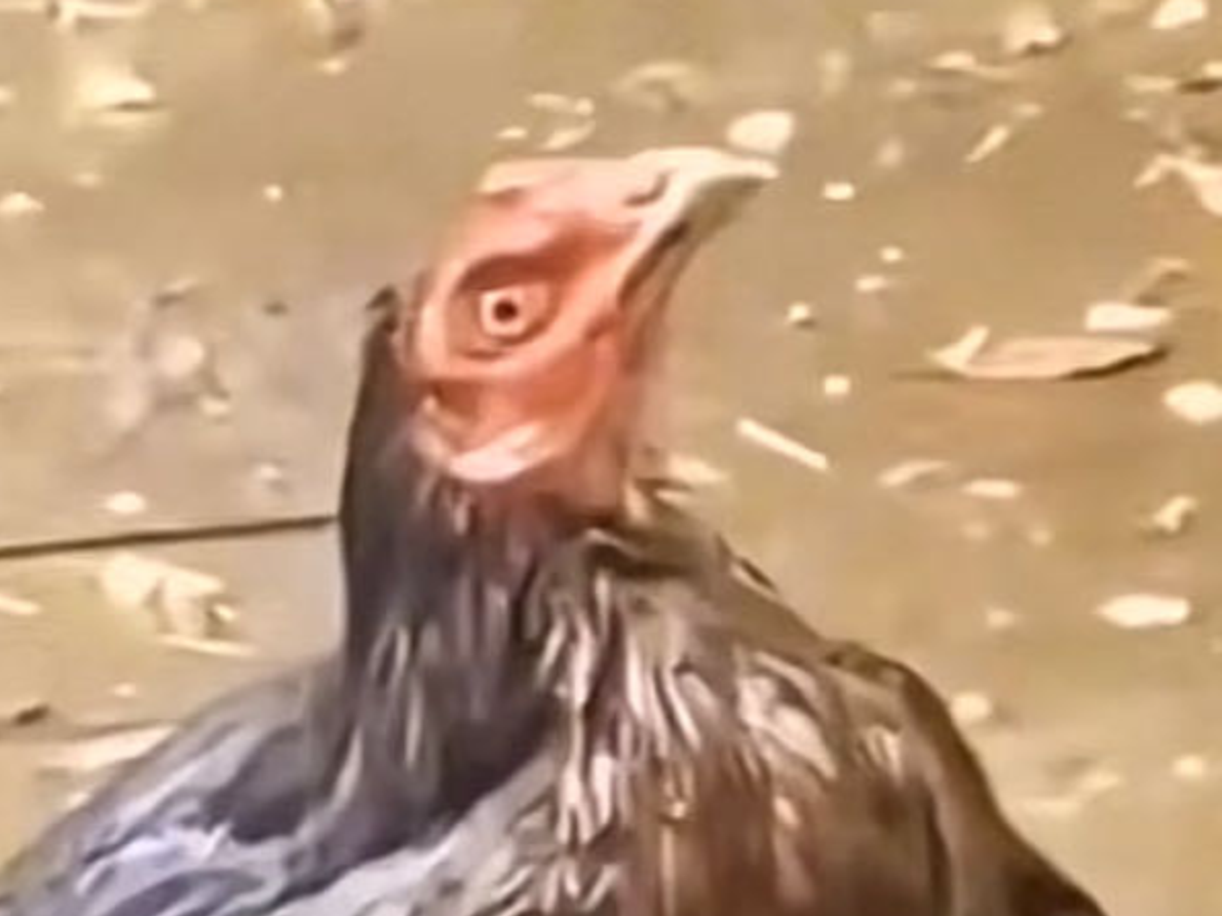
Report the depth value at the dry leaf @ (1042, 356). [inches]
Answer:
I'd say 50.4 inches.
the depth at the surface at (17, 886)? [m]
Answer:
1.261 metres or so.
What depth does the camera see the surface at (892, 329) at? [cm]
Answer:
128.0 centimetres, roughly.
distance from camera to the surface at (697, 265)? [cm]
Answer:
Roughly 125.0 centimetres from the viewpoint.
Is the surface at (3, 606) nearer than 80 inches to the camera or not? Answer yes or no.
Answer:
Yes.
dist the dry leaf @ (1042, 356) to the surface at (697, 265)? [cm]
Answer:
Roughly 7.0 centimetres in a straight line.
